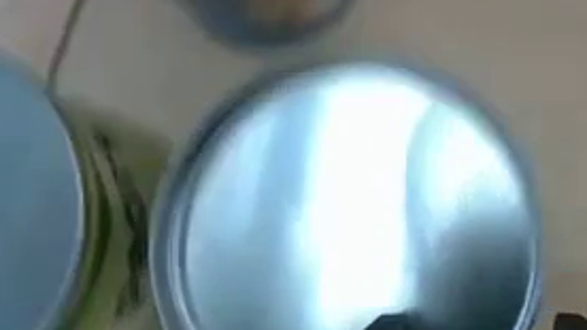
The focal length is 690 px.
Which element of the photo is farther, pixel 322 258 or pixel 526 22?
pixel 526 22

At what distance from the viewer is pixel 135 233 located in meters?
0.146

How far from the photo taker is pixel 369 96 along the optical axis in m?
0.120

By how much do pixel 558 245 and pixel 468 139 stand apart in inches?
3.95

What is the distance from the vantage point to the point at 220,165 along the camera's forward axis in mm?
125

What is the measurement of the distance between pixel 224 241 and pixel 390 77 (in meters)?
0.040

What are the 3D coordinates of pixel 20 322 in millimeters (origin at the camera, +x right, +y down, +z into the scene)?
(-47, 28, 127)

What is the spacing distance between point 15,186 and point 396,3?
0.135m

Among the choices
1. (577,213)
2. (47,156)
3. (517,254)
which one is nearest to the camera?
(517,254)

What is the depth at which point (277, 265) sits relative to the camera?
11.9 centimetres

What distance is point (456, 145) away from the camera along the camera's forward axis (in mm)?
115

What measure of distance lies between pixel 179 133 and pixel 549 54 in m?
0.122

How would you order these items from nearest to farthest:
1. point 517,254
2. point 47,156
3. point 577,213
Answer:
1. point 517,254
2. point 47,156
3. point 577,213

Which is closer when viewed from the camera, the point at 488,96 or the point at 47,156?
the point at 47,156

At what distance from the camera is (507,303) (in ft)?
0.352

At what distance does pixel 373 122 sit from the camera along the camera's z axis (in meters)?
0.119

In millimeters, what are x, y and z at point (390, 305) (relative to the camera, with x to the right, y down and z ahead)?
(16, 23, 113)

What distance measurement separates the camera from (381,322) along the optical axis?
0.099 meters

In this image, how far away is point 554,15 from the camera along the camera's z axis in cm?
20.9

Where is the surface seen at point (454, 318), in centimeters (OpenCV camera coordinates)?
(2.6, 2.5, 10.9)

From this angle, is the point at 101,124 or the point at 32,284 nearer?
the point at 32,284

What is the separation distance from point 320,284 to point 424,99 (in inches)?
1.43

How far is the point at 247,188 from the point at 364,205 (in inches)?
0.82
